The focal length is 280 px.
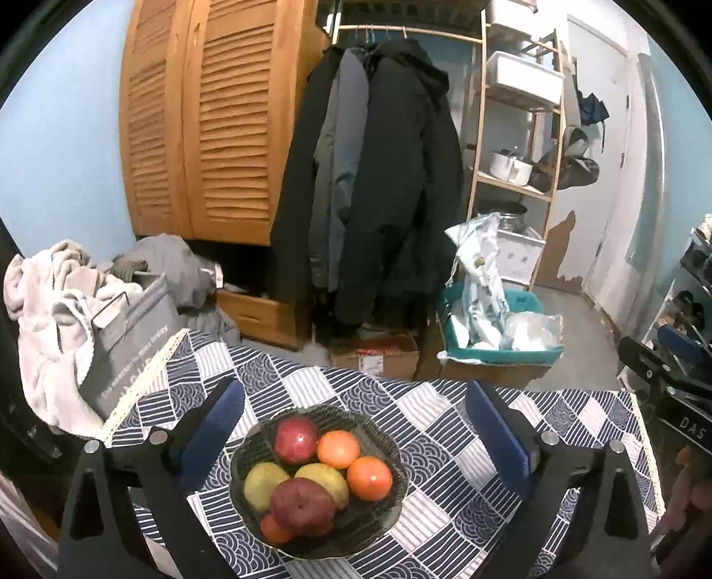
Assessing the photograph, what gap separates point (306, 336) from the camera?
41.13 inches

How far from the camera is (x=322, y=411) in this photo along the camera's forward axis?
1.359 ft

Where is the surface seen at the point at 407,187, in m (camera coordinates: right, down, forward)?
(0.116, -0.232, 0.592)

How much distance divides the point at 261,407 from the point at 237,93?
2.547 ft

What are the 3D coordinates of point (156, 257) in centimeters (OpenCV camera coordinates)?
(-60.4, -10.4, 67.5)

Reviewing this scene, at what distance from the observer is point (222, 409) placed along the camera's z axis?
90 millimetres

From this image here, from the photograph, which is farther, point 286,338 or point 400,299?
point 286,338

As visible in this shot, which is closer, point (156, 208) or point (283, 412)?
point (283, 412)

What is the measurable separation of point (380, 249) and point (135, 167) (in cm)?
97.3

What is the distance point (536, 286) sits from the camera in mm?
1655

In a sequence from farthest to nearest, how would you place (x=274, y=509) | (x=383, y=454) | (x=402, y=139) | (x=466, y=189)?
(x=466, y=189) > (x=402, y=139) > (x=383, y=454) > (x=274, y=509)

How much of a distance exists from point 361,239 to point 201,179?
0.564m

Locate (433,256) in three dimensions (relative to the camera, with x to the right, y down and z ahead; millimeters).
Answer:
(198, -84, 687)

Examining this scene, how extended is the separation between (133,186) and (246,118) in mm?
601

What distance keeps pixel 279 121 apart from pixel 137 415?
2.424ft

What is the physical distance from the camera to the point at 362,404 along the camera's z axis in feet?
1.472

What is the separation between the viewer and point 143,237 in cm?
90.3

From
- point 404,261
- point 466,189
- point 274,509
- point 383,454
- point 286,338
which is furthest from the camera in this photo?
point 286,338

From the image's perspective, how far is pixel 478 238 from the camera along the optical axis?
654 millimetres

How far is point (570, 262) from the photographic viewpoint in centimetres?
152.9

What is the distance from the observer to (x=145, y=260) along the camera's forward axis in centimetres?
64.9

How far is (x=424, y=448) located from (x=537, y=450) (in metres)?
0.379
